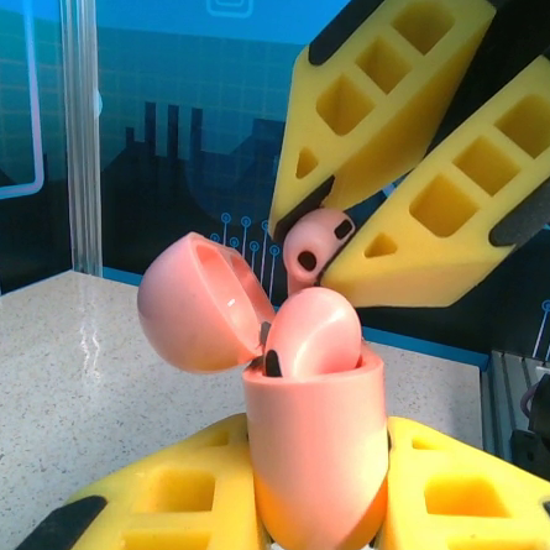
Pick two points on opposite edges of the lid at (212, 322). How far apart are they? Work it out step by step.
Physical span ≈ 2.1 cm
Edge pixels: (165, 252), (239, 363)
Span in the image = √((239 − 165)² + (363 − 252)²) = 133 px
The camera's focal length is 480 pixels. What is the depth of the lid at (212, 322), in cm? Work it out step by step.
Distance from the camera = focal length × physical span / span in the image = 480 × 2.1 / 133 = 7.6 cm
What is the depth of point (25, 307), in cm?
69.5
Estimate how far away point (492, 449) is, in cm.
51.1
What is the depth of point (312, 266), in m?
0.103
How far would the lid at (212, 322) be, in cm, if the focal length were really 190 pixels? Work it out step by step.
Distance from the camera = focal length × physical span / span in the image = 190 × 2.1 / 133 = 3.0 cm
